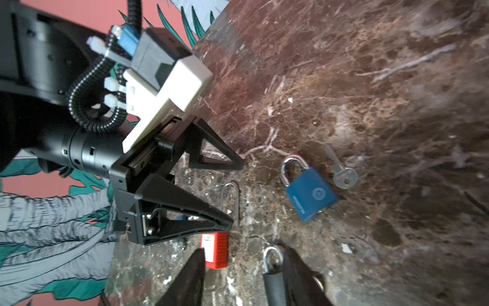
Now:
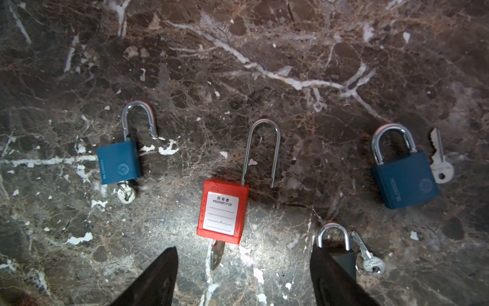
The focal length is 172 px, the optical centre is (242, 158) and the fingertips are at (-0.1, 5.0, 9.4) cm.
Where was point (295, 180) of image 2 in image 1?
[250, 217]
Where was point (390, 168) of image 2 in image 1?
[291, 188]
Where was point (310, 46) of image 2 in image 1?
[245, 133]
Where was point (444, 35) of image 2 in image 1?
[312, 85]
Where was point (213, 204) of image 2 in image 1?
[205, 242]
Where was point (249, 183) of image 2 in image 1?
[229, 226]
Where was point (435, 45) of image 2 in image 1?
[308, 93]
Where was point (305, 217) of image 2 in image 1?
[260, 245]
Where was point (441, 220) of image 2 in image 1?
[367, 225]
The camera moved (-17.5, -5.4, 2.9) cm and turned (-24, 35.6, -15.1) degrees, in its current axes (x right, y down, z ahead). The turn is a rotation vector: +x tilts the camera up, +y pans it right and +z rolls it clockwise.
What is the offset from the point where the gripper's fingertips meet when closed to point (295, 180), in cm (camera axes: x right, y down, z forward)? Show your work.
In image 1: (250, 217)
Lens distortion: small
Corrected for the turn = (250, 217) rotated by (24, -35.6, 15.1) degrees = (124, 129)
Disparity in x = 124 - 295 = -171 px
Pixels from centre = 124 - 242 = -118 px
Depth = (focal length * move right - pixels from centre * move ahead) / disparity = (172 * (-17.5) - (-118) * 2.9) / (-171) = (-3010 - (-342.2)) / (-171) = -2667.8 / (-171) = 15.6 cm
Right of the camera = (x - centre x) * depth / focal length = (295 - 242) * 15.6 / 172 = 4.8 cm
Down from the camera = (y - centre y) * depth / focal length = (180 - 158) * 15.6 / 172 = 2.0 cm
From the fingertips = (right, down, depth) - fingertips = (4.8, 2.0, 15.6) - (-0.1, 5.0, 9.4) = (4.9, -3.0, 6.2) cm
Would closing now pinch that exact spot? no
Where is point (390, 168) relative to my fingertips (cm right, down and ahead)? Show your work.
In image 1: (291, 188)
Lens distortion: small
Corrected for the turn = (291, 188) rotated by (24, -35.6, 15.1) degrees = (180, 110)
Disparity in x = 180 - 390 = -210 px
Pixels from centre = 180 - 242 = -62 px
Depth = (focal length * move right - pixels from centre * move ahead) / disparity = (172 * (-17.5) - (-62) * 2.9) / (-210) = (-3010 - (-179.8)) / (-210) = -2830.2 / (-210) = 13.5 cm
Right of the camera = (x - centre x) * depth / focal length = (390 - 242) * 13.5 / 172 = 11.6 cm
Down from the camera = (y - centre y) * depth / focal length = (168 - 158) * 13.5 / 172 = 0.8 cm
From the fingertips = (right, down, depth) - fingertips = (11.6, 0.8, 13.5) - (-0.1, 5.0, 9.4) = (11.7, -4.2, 4.1) cm
Would closing now pinch that exact spot? no
